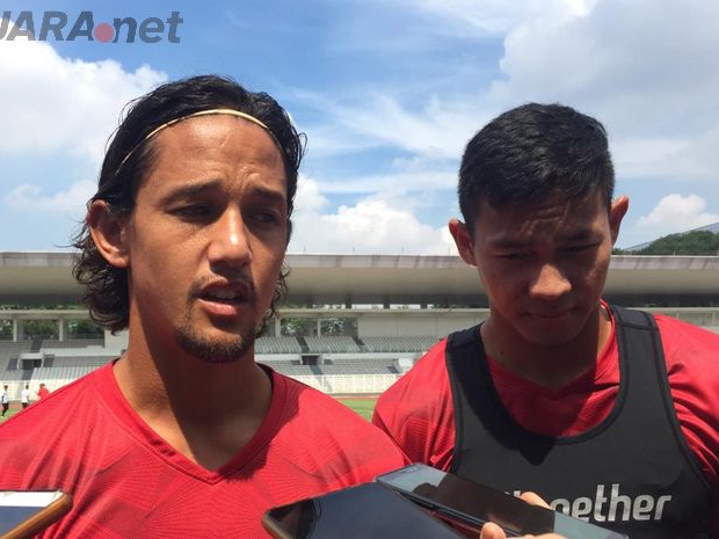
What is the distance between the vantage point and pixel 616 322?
2.34m

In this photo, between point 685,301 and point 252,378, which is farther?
point 685,301

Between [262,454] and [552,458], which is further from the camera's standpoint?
[552,458]

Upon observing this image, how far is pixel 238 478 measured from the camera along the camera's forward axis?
1706 millimetres

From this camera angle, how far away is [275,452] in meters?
1.78

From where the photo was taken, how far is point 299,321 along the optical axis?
156 feet

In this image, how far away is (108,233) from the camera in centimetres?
198

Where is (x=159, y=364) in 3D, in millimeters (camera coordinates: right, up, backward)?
(-554, -263, -1880)

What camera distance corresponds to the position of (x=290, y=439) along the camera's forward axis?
182 centimetres

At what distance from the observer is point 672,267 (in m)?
37.9

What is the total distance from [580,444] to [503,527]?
3.72 ft

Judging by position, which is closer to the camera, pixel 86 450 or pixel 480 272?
pixel 86 450

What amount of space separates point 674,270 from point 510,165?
4018 centimetres

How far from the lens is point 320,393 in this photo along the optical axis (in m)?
2.04

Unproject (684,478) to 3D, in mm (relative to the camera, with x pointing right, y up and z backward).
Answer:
(967, -621, -2035)

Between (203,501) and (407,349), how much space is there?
3935cm

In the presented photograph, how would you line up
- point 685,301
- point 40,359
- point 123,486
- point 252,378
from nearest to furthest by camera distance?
point 123,486
point 252,378
point 40,359
point 685,301

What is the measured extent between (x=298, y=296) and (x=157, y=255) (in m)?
42.2

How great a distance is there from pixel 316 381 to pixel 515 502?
109 feet

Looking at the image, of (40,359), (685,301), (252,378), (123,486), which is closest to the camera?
(123,486)

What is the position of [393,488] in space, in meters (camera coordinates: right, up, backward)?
(0.06, -0.37, -1.14)

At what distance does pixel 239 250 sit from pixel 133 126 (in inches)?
22.8

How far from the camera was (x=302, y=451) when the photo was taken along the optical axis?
180 cm
